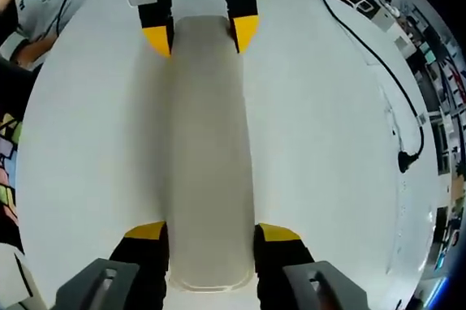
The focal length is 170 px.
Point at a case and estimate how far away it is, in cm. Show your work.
Pixel: (205, 148)
Edge pixels: (169, 155), (249, 151)
Apparent size = √((249 − 169)² + (155 − 151)²) = 80 px
Real size ≈ 5.0 cm
Distance = focal length × real size ÷ apparent size = 170 × 5.0 ÷ 80 = 10.6 cm
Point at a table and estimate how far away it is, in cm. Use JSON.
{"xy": [321, 157], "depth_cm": 14.1}
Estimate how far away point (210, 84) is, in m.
0.113
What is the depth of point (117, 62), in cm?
15.1
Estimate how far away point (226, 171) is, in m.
0.101
